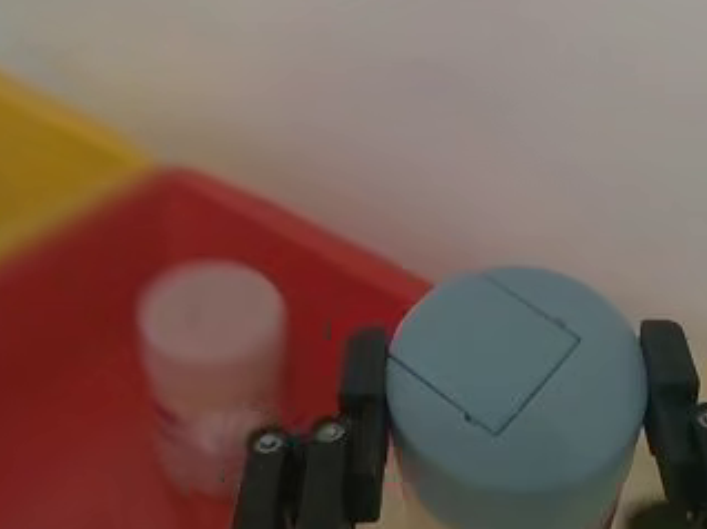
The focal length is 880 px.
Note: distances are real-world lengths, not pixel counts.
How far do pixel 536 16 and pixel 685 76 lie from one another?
0.07 meters

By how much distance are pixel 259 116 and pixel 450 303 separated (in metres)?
0.34

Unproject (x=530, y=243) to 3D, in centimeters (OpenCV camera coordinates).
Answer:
(8.7, -1.0, 42.5)

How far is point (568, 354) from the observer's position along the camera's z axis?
160mm

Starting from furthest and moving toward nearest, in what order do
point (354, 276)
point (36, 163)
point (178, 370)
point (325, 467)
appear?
1. point (36, 163)
2. point (354, 276)
3. point (178, 370)
4. point (325, 467)

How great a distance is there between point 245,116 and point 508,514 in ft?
1.24

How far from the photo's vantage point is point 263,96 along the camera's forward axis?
0.49m

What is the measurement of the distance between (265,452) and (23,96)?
0.39 metres

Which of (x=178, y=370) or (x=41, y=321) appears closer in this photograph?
(x=178, y=370)

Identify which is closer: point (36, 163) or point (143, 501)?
point (143, 501)

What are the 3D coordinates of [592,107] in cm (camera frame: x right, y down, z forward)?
(10.2, -6.7, 36.2)

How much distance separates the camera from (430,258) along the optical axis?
469 mm

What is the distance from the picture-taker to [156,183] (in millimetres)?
432

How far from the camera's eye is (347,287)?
1.303 ft

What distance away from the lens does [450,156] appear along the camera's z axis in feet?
1.41

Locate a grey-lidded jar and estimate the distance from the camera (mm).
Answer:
(516, 396), 158 mm

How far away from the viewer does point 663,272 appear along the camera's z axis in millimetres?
382

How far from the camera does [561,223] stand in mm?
406
